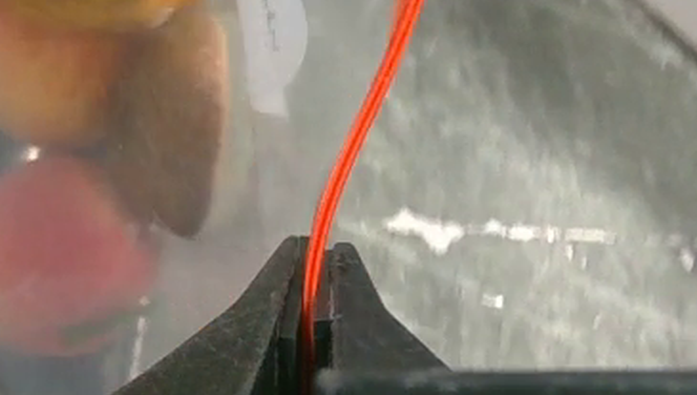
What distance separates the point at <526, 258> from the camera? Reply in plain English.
The depth is 39.8 centimetres.

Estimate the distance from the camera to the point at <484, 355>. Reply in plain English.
Roughly 37.8 centimetres.

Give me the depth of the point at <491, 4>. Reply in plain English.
Maybe 45.6 centimetres.

